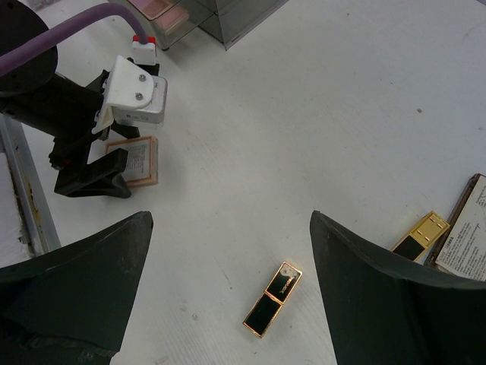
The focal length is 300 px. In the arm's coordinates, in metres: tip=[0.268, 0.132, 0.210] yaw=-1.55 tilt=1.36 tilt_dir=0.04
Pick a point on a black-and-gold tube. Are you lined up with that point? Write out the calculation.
Black-and-gold tube: pixel (272, 299)
Where the gripper would land if lowered vertically: (252, 283)
Gap right in the image ~ 0.021 m
Gap up in the image ~ -0.018 m
Image right, in the arm's axes = (cos(yaw), sin(yaw)) = (cos(-1.55), sin(-1.55)) = (0.021, -1.000)
Image up, in the arm's axes = (-sin(yaw), cos(yaw)) = (1.000, 0.021)
Move = gap right * image right + gap up * image up = 0.021 * (0.021, -1.000) + (-0.018) * (1.000, 0.021) = (-0.018, -0.021) m
Goal = tip + move = (0.268, 0.132) + (-0.018, -0.021) = (0.250, 0.111) m
Distance to move = sqrt((-0.018)**2 + (-0.021)**2) = 0.028 m
Lined up (within 0.02 m)? 0.028 >= 0.02, so no
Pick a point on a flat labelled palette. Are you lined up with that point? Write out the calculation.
Flat labelled palette: pixel (467, 239)
Where the gripper would land if lowered vertically: (252, 283)
Gap right in the image ~ 0.227 m
Gap up in the image ~ 0.039 m
Image right, in the arm's axes = (cos(yaw), sin(yaw)) = (cos(-1.55), sin(-1.55)) = (0.021, -1.000)
Image up, in the arm's axes = (-sin(yaw), cos(yaw)) = (1.000, 0.021)
Move = gap right * image right + gap up * image up = 0.227 * (0.021, -1.000) + 0.039 * (1.000, 0.021) = (0.044, -0.226) m
Goal = tip + move = (0.268, 0.132) + (0.044, -0.226) = (0.312, -0.094) m
Distance to move = sqrt(0.044**2 + (-0.226)**2) = 0.230 m
Lined up (within 0.02 m)? 0.230 >= 0.02, so no
